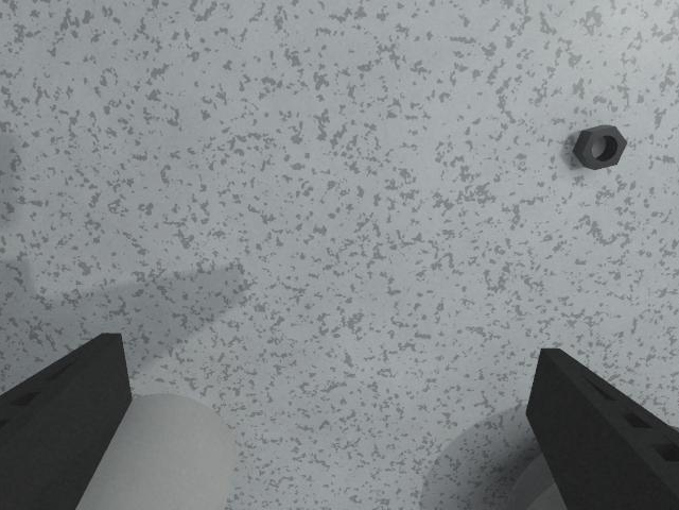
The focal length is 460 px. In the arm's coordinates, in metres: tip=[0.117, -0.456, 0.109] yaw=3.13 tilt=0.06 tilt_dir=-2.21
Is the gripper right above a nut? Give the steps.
Nut: pixel (609, 152)
Going straight down, the gripper lands at: (325, 225)
Offset right in the image ≈ 0.119 m
Offset up in the image ≈ 0.036 m
Image right, in the arm's axes = (cos(yaw), sin(yaw)) = (cos(3.13), sin(3.13)) = (-1.000, 0.012)
Image up, in the arm's axes = (-sin(yaw), cos(yaw)) = (-0.012, -1.000)
Move = offset right × image right + offset up × image up = 0.119 × (-1.000, 0.012) + 0.036 × (-0.012, -1.000) = (-0.119, -0.035) m
Target = tip + move = (0.117, -0.456) + (-0.119, -0.035) = (-0.002, -0.491) m
Length of the move = √((-0.119)² + (-0.035)²) = 0.124 m
Lined up (within 0.02 m)? 0.124 ≥ 0.02, so no
